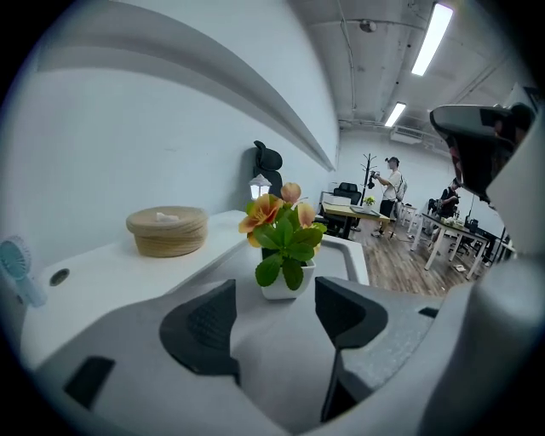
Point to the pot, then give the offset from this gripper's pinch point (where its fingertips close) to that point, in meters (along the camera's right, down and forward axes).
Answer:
(278, 292), offset (-0.001, 0.049, 0.050)

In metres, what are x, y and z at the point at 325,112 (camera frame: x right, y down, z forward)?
(0.889, -1.773, 1.736)

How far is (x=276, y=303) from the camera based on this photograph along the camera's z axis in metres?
0.17

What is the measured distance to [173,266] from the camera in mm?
224

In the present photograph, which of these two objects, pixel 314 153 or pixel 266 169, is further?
pixel 314 153

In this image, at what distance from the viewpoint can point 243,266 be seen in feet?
0.80

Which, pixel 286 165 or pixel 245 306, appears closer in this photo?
pixel 245 306

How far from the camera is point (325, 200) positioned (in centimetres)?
150.1

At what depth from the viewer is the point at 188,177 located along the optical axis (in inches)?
19.29

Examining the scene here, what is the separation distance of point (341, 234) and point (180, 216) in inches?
90.70

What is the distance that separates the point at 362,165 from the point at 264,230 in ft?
17.62

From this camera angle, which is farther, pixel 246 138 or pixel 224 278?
pixel 246 138

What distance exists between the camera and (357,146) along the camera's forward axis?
3855 mm

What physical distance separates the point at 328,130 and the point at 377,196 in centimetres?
336.5

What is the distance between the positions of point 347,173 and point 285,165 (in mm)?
4169

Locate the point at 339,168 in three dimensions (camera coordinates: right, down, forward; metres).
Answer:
(2.489, -1.857, 4.365)

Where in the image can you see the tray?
[355,255]

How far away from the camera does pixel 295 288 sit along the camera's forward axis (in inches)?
5.44

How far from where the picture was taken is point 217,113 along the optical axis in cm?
50.5
